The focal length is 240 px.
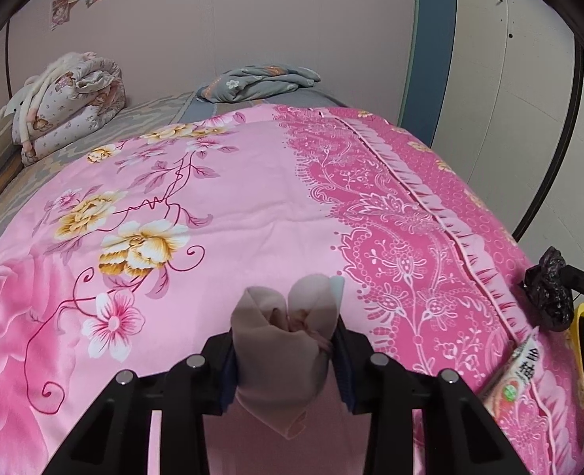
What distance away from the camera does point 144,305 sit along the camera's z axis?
157mm

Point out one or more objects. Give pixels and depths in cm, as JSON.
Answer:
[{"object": "beige crumpled tissue", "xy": [282, 333], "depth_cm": 8.5}, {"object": "pink floral bedspread", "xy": [215, 207], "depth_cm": 24.2}]

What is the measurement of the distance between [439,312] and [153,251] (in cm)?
24.7

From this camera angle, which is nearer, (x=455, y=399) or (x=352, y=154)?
(x=455, y=399)

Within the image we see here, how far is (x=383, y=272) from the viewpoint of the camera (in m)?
0.186

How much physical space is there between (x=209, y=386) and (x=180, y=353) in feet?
0.301

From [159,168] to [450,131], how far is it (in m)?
1.358

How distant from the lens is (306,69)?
1.106 m

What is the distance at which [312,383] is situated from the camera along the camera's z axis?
3.27 inches

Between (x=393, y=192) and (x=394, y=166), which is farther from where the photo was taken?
(x=394, y=166)

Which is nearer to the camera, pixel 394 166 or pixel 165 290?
pixel 165 290

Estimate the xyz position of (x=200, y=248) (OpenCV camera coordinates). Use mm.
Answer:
(-78, 9, 197)

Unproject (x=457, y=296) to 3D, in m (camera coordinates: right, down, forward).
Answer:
(0.143, 0.047, 0.169)

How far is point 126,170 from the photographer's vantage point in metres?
0.321

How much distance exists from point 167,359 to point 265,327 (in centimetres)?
9.7

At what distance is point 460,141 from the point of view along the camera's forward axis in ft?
3.175

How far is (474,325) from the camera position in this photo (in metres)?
0.146

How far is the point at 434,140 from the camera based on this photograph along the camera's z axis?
1.171 metres
